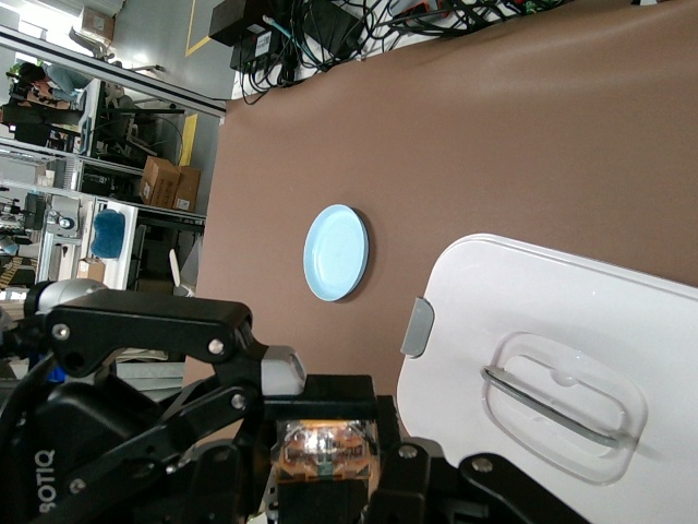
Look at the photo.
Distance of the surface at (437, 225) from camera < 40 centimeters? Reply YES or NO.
NO
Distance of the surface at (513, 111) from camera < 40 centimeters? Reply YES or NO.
NO
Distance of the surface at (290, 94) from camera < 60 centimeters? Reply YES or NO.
NO
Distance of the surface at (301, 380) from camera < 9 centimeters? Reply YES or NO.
NO
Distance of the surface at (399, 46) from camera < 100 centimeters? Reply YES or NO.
YES
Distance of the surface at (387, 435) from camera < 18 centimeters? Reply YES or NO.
YES
